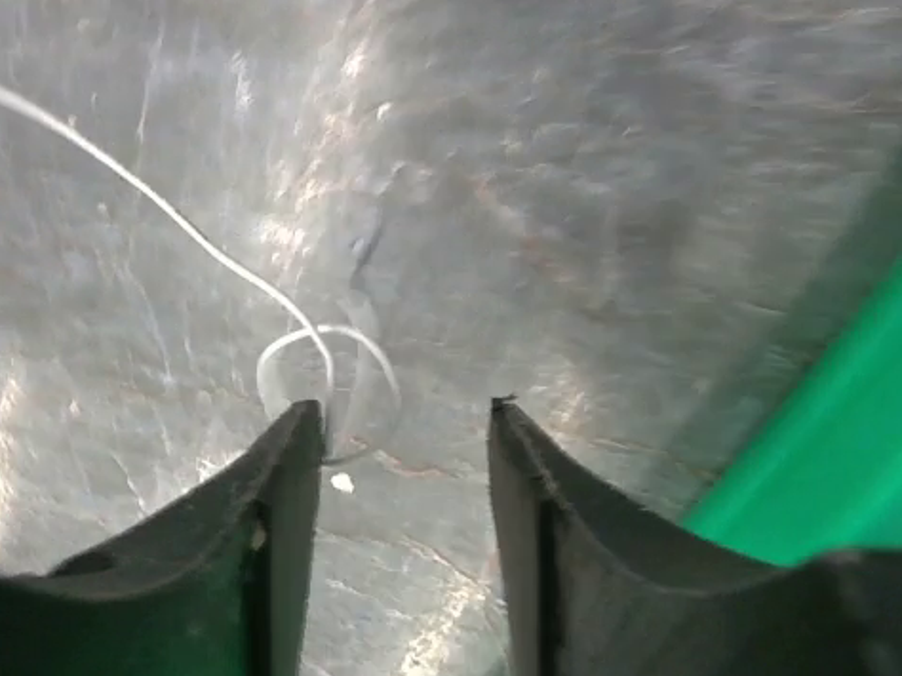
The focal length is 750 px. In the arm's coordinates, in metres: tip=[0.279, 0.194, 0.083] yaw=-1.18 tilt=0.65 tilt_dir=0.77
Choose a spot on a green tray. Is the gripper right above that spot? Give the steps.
Green tray: pixel (897, 446)
Where the gripper would land: (465, 331)
Gap right in the picture ≈ 0.096 m
Gap up in the picture ≈ -0.004 m
Picture right, in the arm's axes = (cos(yaw), sin(yaw)) = (cos(-1.18), sin(-1.18)) = (0.381, -0.925)
Picture up, in the arm's axes = (-sin(yaw), cos(yaw)) = (0.925, 0.381)
Move = gap right · picture right + gap up · picture up = 0.096 · (0.381, -0.925) + (-0.004) · (0.925, 0.381) = (0.033, -0.090) m
New position = tip + move = (0.279, 0.194) + (0.033, -0.090) = (0.312, 0.104) m
Distance to move = √(0.033² + (-0.090)²) = 0.096 m
Lined up (within 0.02 m)? 0.096 ≥ 0.02, so no
